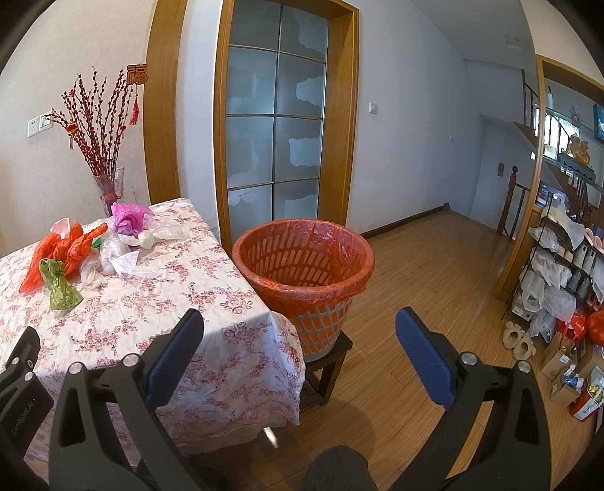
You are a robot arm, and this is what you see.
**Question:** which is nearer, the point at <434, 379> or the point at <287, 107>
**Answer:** The point at <434, 379>.

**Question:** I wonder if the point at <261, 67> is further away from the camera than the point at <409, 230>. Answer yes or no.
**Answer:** No.

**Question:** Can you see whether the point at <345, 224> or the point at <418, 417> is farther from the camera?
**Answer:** The point at <345, 224>.

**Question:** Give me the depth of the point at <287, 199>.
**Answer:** Roughly 1.85 metres.

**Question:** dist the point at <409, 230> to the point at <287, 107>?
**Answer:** Roughly 1.90 metres.

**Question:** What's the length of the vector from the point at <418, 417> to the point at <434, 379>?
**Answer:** Roughly 1.05 metres.

